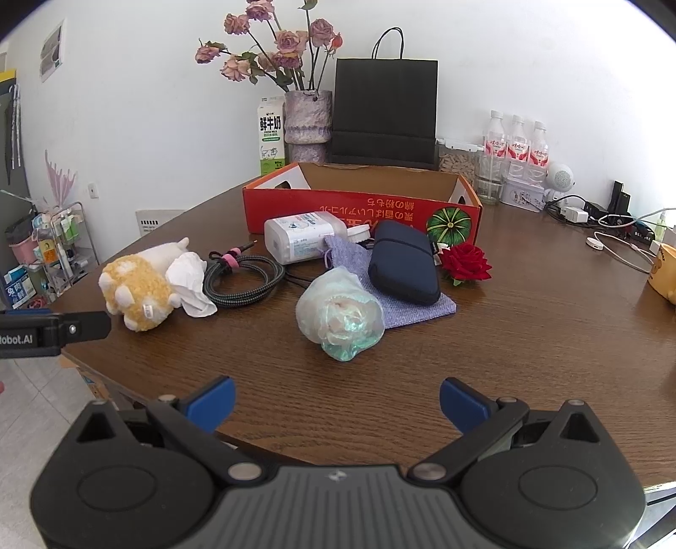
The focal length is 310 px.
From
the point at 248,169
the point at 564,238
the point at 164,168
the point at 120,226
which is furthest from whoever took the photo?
the point at 120,226

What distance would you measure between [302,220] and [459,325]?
8.48 inches

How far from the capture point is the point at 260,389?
217mm

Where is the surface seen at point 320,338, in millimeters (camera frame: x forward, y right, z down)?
(226, -13, 24)

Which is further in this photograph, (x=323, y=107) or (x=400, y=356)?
(x=323, y=107)

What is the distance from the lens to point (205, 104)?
2.730 feet

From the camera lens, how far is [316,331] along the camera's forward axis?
0.735ft

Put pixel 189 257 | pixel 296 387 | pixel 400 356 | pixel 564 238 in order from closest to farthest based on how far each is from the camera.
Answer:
pixel 296 387 < pixel 400 356 < pixel 189 257 < pixel 564 238

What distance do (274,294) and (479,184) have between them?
1.806ft

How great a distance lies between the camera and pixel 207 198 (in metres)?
1.039

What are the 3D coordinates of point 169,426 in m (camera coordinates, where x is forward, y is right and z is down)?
(0.069, -0.044, 0.032)

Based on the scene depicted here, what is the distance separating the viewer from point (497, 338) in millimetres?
259

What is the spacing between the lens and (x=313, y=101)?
25.98 inches

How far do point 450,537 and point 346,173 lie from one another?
0.621 meters

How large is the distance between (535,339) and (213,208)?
59.0 centimetres

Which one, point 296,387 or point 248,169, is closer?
point 296,387

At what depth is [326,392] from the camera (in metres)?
0.215

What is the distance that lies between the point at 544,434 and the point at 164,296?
0.955ft

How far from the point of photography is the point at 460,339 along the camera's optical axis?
0.259 metres

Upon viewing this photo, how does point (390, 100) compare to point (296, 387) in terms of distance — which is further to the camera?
point (390, 100)

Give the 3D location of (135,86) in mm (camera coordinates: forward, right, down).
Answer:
(833, -822, -884)

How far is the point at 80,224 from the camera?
1.313 meters

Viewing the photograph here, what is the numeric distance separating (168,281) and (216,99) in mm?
888
